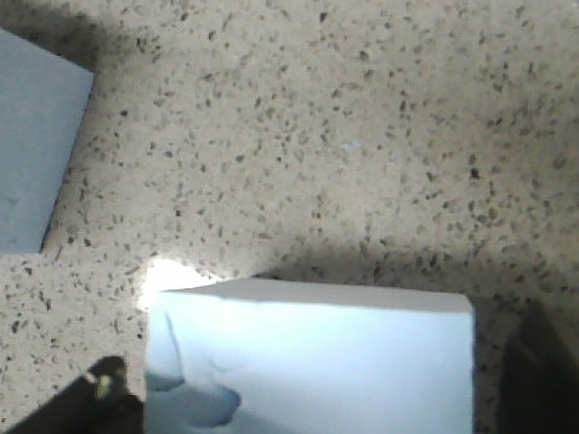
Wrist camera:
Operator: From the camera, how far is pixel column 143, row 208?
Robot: 18.1 centimetres
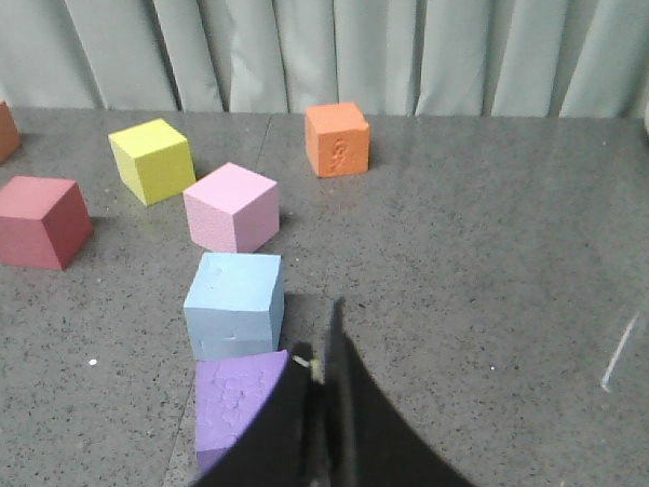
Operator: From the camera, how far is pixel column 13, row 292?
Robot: 45.8 centimetres
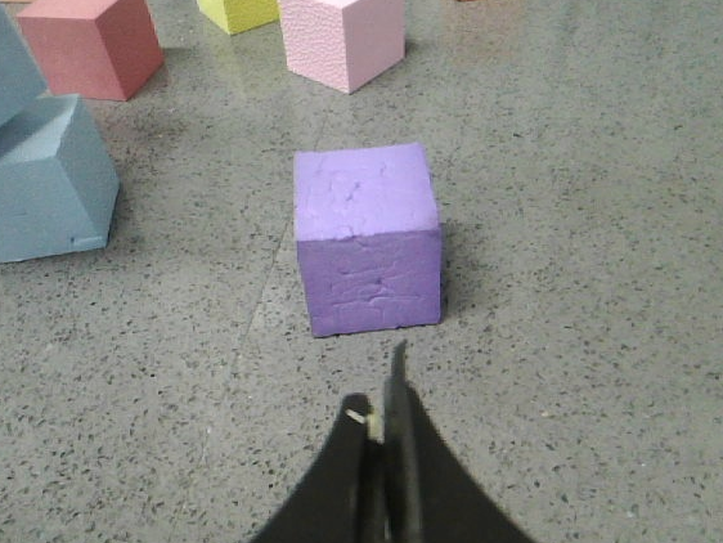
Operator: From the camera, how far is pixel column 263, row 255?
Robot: 32.8 centimetres
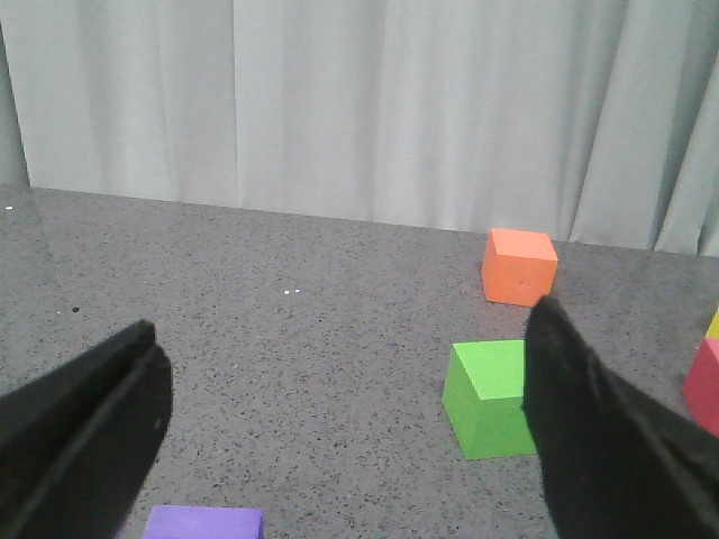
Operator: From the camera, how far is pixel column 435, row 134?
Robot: 67.5 centimetres
